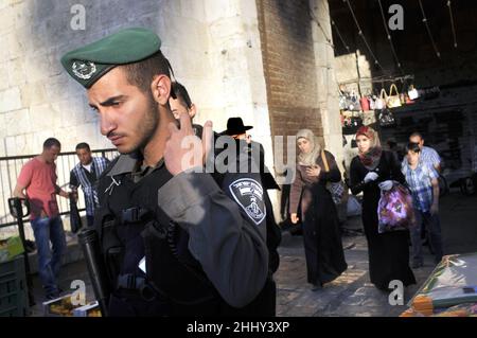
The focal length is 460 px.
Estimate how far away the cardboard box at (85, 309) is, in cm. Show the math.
Edge pixels: (73, 316), (99, 307)
Physical size ≈ 22.3 cm
Size in pixels = √((99 − 73)² + (316 − 307)²) = 28 px
Distance = focal length × physical size ÷ size in pixels = 460 × 22.3 ÷ 28 = 366.4 cm
